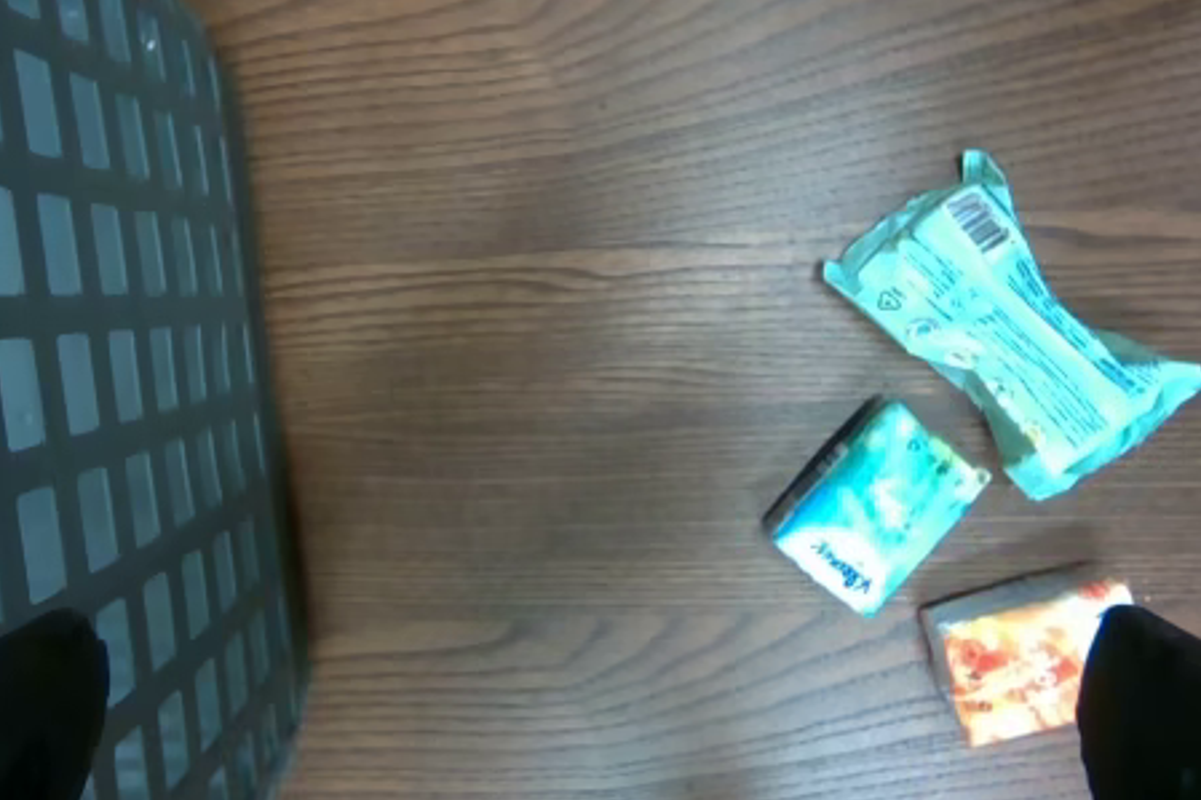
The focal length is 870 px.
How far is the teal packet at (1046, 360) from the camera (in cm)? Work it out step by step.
Actual size ≈ 12.2 cm
Edges: (904, 207), (1128, 448)
Apparent size = √((1128 − 904)² + (448 − 207)²) = 329 px
Depth = focal length × actual size ÷ apparent size = 870 × 12.2 ÷ 329 = 32.3 cm
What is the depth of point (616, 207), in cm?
37.1
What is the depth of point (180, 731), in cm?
25.5
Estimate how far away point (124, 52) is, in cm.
27.0
